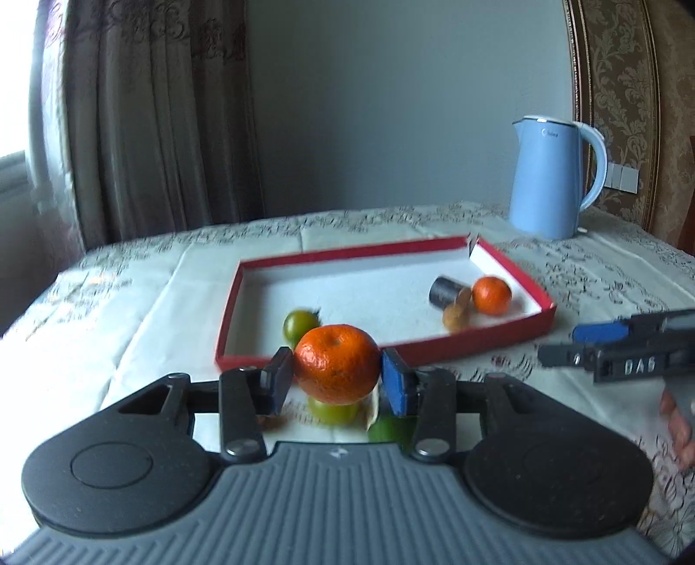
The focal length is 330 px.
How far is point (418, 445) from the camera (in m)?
0.060
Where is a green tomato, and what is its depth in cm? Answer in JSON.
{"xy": [332, 412], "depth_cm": 19.7}
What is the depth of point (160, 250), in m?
0.527
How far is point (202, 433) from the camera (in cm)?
20.1
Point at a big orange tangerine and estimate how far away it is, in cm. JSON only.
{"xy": [336, 364], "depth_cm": 12.8}
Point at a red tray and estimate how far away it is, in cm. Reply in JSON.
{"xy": [456, 341], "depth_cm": 25.1}
